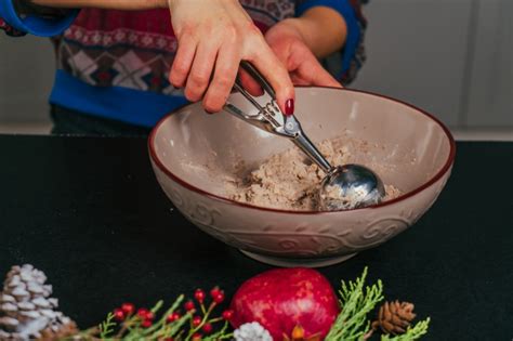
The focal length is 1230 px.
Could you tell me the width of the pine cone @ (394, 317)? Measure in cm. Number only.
3.4
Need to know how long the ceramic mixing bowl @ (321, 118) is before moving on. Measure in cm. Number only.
26.2
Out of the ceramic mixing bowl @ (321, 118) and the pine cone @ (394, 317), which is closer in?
pine cone
